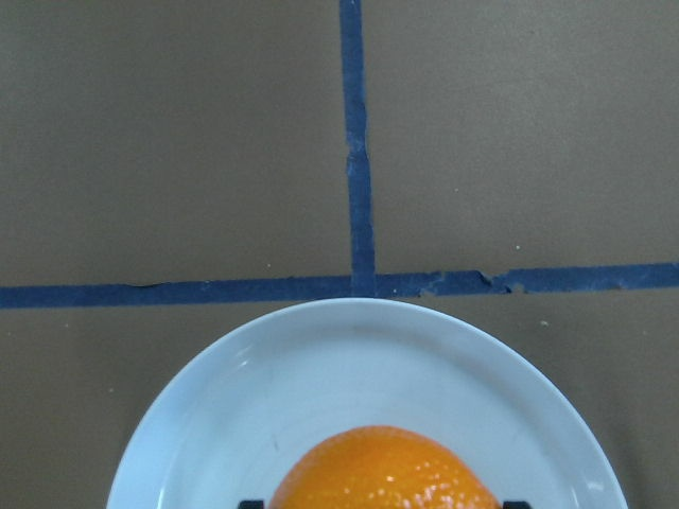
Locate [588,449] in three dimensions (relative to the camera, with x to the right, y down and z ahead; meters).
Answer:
(0.085, 0.067, 0.167)

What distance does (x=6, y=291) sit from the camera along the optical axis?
0.222 metres

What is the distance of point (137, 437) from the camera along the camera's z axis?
185mm

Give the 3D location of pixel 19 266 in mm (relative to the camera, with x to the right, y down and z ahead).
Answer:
(-147, 6, 223)

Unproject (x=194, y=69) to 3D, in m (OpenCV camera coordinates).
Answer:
(-0.068, -0.085, 0.228)

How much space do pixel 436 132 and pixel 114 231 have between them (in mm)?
150

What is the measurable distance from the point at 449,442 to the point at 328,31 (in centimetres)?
18.3

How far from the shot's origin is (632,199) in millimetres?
197

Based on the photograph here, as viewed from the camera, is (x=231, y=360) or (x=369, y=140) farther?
(x=369, y=140)

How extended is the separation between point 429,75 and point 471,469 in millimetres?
162

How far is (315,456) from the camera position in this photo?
0.169 meters

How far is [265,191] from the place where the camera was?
0.706 ft

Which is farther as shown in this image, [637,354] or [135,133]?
[135,133]

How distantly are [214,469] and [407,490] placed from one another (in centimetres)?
8.5

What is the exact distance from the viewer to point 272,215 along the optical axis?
213mm

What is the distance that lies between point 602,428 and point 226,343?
0.146m

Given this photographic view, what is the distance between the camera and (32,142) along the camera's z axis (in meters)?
0.232

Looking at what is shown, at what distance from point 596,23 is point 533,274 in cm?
11.3

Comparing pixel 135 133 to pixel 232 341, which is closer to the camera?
pixel 232 341

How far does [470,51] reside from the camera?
0.215 m

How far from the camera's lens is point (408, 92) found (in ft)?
0.705
